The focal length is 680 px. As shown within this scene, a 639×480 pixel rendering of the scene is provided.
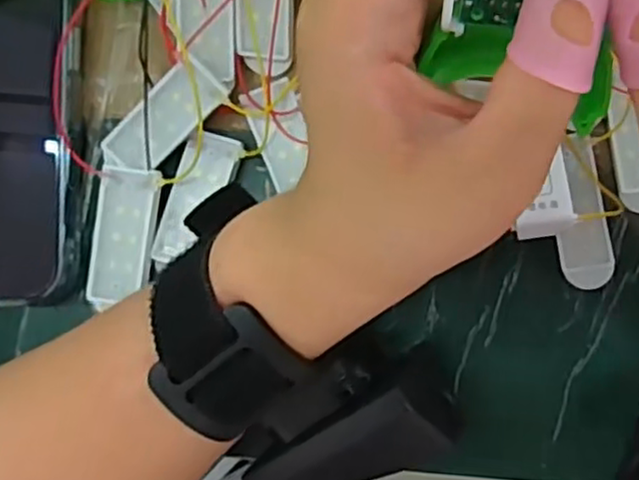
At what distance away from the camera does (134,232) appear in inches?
10.90

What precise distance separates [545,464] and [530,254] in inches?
3.07

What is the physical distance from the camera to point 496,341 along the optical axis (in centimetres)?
25.4

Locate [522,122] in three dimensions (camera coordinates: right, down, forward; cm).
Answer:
(4.3, -2.5, 13.6)

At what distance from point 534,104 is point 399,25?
0.111 ft

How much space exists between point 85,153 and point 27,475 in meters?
0.119

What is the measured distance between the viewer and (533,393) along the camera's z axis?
0.250m

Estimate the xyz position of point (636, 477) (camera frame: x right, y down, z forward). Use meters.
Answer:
(0.093, 0.070, 0.189)

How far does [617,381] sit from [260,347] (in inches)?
5.49

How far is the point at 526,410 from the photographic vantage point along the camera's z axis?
25.0cm

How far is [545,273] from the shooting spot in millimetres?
249

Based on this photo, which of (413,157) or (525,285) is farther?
(525,285)

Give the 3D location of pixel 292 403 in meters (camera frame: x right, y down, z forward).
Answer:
(-0.006, 0.049, 0.219)

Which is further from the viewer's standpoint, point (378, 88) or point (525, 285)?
point (525, 285)

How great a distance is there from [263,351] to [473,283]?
98 mm

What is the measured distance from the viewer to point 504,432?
252 millimetres

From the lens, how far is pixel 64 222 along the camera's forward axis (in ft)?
0.911

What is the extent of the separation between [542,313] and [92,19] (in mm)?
208

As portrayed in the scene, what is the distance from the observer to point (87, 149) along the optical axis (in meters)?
0.287

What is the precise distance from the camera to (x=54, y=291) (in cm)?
28.1
